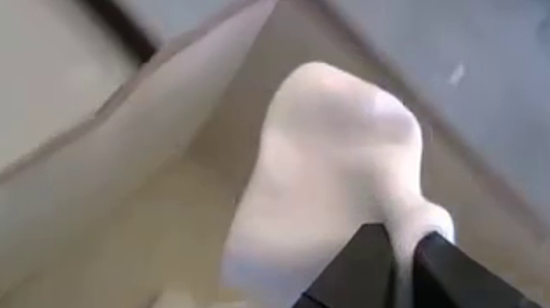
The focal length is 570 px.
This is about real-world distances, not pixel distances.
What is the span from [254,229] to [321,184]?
16 mm

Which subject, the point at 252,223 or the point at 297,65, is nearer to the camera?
the point at 252,223

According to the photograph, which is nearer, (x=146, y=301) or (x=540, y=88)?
(x=146, y=301)

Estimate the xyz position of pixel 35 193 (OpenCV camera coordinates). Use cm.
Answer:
(-9.7, 1.6, 24.8)

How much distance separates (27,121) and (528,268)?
36.1 centimetres

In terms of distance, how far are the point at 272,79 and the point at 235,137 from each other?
7.3cm

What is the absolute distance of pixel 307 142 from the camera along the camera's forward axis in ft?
0.378

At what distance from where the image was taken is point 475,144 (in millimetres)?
1969

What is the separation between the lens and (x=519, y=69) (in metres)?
2.305

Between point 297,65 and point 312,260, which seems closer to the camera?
point 312,260

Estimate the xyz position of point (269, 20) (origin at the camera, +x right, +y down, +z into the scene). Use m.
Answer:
(-0.003, -0.079, 0.339)

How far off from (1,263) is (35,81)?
198 mm

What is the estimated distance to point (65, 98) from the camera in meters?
0.461

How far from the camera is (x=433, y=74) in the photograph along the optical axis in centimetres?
206.3

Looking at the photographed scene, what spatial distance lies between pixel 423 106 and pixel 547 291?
13.4cm

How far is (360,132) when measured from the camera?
111 millimetres

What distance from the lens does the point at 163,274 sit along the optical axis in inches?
16.26

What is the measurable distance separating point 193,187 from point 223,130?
2.25 inches

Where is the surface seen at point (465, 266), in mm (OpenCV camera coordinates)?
(28, 16, 80)

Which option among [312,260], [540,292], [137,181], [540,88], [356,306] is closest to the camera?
[356,306]

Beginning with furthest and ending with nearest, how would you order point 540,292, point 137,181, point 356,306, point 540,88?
point 540,88, point 137,181, point 540,292, point 356,306

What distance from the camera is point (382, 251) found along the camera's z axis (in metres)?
0.087

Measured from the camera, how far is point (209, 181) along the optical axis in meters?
0.461
